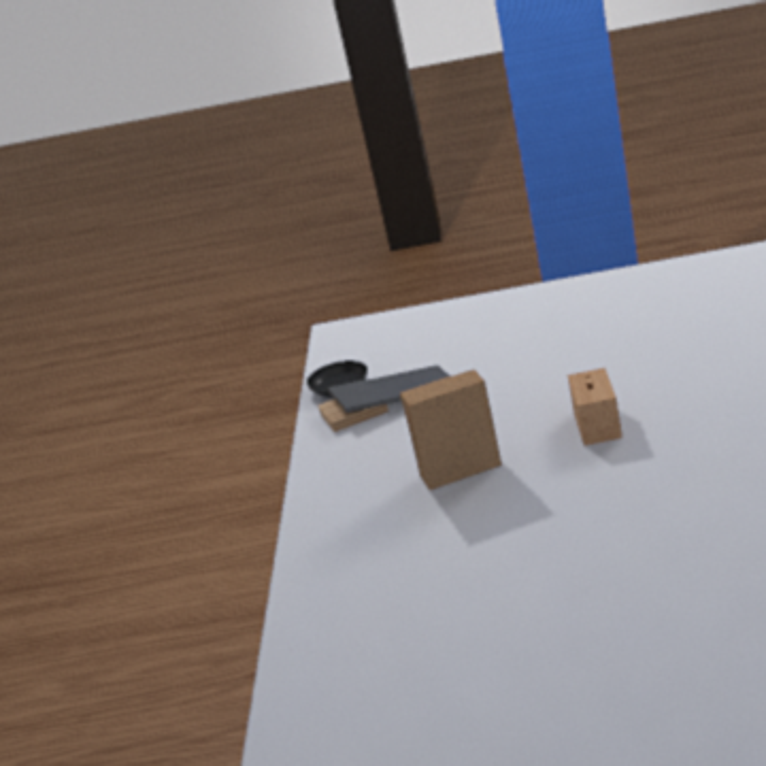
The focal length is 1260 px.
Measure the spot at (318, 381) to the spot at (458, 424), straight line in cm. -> 30
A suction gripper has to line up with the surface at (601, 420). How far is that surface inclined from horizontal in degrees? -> 90
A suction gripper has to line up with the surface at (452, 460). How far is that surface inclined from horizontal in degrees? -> 90
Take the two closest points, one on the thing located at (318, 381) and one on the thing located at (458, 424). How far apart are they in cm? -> 20
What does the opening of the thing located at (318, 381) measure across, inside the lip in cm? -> 7
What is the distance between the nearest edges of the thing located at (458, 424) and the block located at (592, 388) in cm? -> 8
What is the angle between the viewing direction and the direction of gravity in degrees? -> 63
